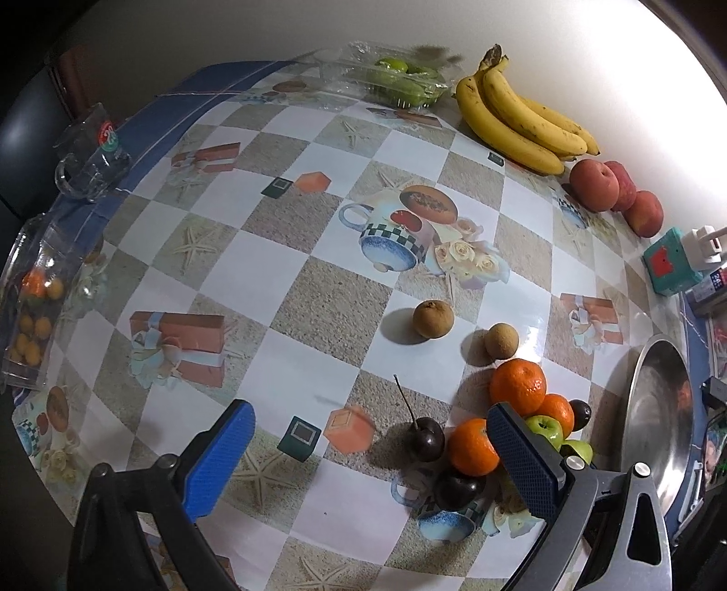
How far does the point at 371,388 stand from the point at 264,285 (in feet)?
0.339

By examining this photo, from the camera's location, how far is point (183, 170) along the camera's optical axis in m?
0.221

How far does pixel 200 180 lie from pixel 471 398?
31.0 centimetres

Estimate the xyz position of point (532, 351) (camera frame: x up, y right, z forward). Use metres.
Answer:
(-0.025, 0.130, 0.193)

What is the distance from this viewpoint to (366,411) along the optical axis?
16.9 centimetres

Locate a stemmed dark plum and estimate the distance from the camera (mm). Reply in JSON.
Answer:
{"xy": [425, 438], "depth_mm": 147}

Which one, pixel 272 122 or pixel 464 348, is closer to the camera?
pixel 464 348

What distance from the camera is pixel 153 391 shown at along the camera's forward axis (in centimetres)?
15.4

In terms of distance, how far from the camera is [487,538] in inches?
5.64

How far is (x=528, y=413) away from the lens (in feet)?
0.493

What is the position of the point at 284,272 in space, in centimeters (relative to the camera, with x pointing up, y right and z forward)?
(3.4, -6.0, 19.4)

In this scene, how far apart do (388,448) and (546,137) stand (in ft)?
1.195

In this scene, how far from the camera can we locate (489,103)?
24.3 cm

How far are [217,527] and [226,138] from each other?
14.40 inches

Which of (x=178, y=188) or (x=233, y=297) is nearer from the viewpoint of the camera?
(x=233, y=297)

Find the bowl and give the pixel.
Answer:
(658, 409)

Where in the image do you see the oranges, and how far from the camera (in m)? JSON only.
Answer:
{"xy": [518, 387], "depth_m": 0.151}

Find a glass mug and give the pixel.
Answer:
(91,159)

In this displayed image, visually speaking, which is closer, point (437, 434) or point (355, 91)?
point (437, 434)

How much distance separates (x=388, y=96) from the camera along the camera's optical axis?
0.895 feet

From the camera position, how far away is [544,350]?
195mm
